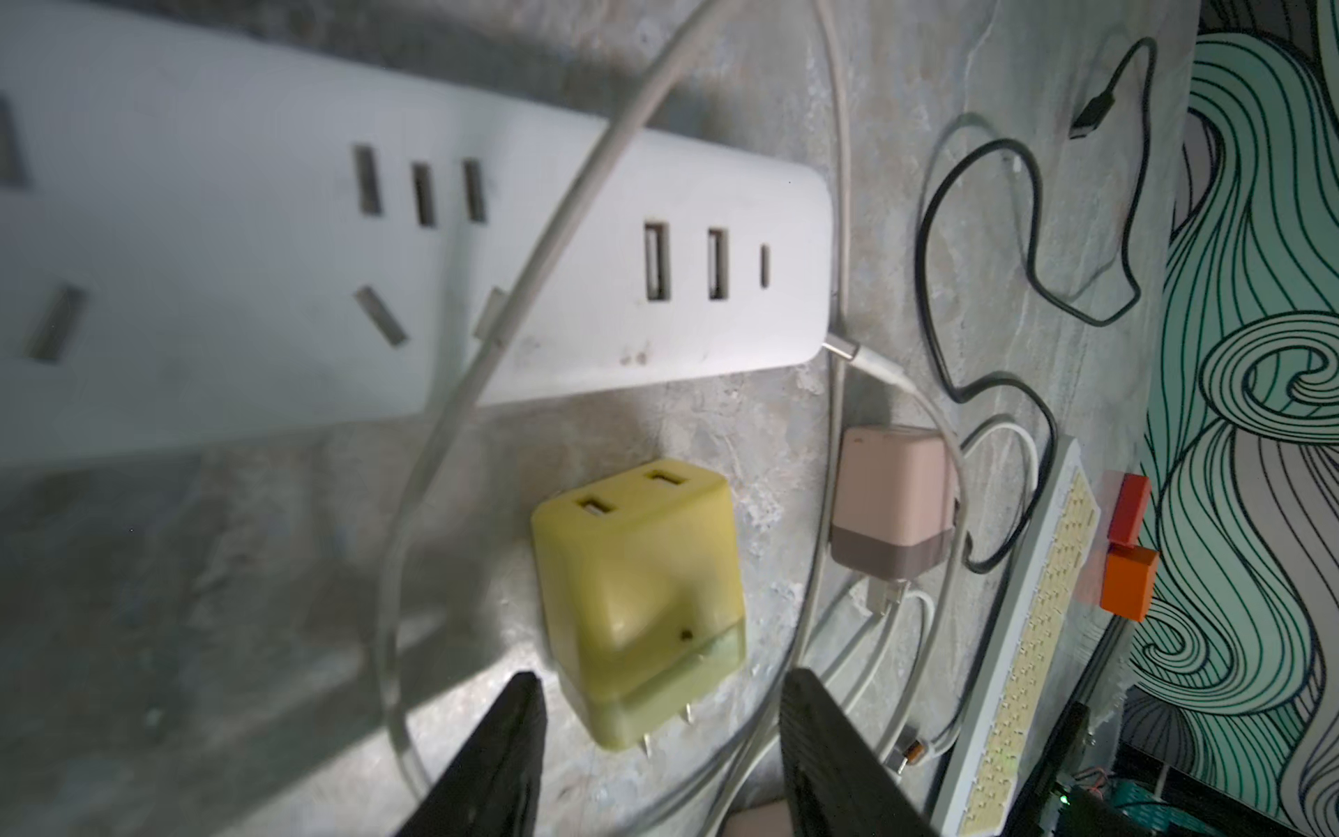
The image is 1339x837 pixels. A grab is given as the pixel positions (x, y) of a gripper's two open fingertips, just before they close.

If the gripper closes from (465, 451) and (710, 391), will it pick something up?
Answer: No

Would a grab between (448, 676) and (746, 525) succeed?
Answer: Yes

